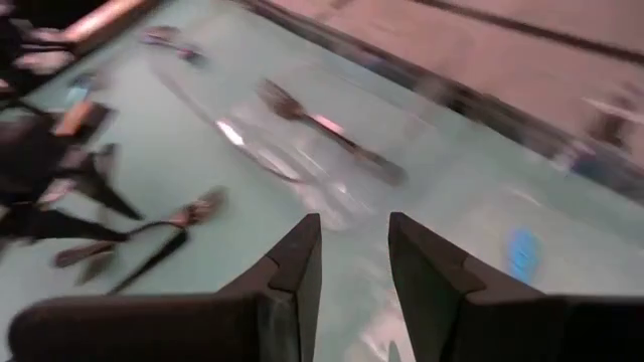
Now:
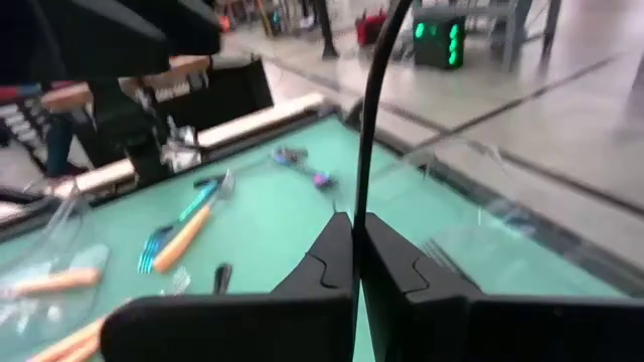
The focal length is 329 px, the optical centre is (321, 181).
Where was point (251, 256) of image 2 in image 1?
[132, 131]
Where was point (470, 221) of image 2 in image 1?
[308, 58]
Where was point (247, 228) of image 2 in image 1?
[126, 110]
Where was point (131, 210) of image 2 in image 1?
hidden
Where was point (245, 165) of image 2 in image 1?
[117, 53]
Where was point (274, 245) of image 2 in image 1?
[151, 118]
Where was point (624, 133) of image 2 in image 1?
out of view
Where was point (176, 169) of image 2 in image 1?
[50, 70]
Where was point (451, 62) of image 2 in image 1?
out of view
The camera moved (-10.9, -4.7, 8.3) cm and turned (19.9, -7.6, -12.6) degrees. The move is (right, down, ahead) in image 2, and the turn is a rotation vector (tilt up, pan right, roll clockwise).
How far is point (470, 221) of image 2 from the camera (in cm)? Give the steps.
Same point in image 1: (308, 58)
Lens distortion: small
Corrected for the turn = (308, 58) rotated by (-19.9, 7.6, 12.6) degrees = (365, 181)
Disparity in x = 365 - 470 = -105 px
Pixels from centre = 365 - 321 = 44 px
Depth = (focal length · move right - pixels from centre · move ahead) / disparity = (329 · (-10.9) - 44 · 8.3) / (-105) = (-3586.1 - 365.2) / (-105) = -3951.3 / (-105) = 37.6 cm
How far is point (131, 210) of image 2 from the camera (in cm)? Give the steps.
Same point in image 1: hidden, so can't triangulate
Estimated depth ≈ 54.1 cm
